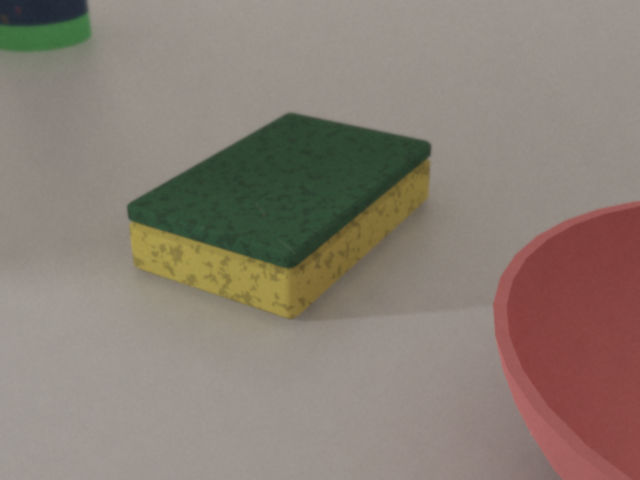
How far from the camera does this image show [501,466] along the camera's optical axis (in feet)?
0.705

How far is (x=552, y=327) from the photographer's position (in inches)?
8.88

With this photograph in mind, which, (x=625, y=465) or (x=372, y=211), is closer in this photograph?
(x=625, y=465)

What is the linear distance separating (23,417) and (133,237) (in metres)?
0.077

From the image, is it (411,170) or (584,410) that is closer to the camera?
(584,410)

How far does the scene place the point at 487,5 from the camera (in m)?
0.612

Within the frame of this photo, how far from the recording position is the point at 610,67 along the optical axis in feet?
1.605

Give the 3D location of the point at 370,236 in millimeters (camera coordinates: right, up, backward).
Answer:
(17, 1, -302)

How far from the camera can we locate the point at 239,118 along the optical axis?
1.386ft

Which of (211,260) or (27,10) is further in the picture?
(27,10)

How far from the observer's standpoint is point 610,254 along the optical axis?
0.795ft

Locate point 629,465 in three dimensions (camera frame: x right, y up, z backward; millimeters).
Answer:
(73, -53, -209)

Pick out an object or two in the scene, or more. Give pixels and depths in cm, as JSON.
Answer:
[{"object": "sponge", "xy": [280, 211], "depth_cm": 28.1}]

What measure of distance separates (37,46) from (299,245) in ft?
1.062

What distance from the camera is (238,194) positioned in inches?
11.51

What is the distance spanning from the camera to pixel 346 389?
0.241 m

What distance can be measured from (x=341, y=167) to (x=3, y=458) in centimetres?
14.9

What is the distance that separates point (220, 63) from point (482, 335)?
287 mm
